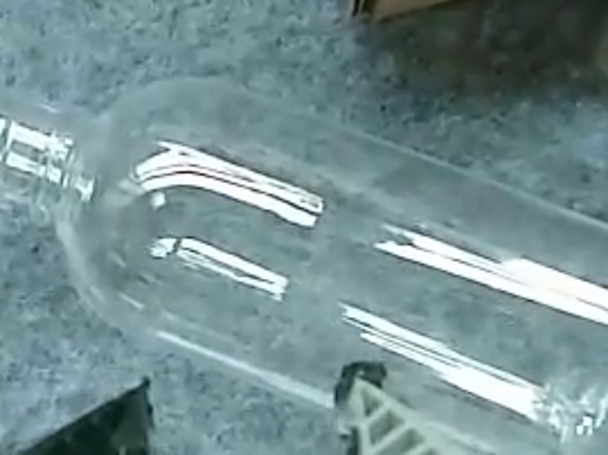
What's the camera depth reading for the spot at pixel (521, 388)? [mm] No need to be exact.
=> Roughly 175 mm
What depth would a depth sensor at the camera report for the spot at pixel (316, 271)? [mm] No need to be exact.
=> Roughly 175 mm
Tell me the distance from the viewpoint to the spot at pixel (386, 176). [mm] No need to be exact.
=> Roughly 174 mm
